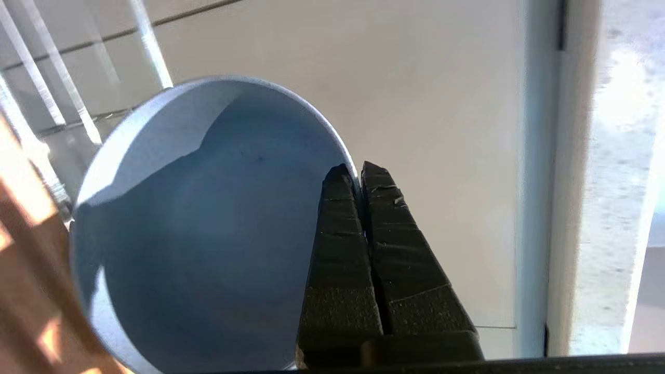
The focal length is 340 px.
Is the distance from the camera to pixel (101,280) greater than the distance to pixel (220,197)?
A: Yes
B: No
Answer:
B
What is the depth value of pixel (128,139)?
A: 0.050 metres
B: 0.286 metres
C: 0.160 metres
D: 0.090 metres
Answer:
C
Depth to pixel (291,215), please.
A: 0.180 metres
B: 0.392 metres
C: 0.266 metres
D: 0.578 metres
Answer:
A
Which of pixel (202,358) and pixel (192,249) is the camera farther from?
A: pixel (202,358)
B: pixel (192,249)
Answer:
B
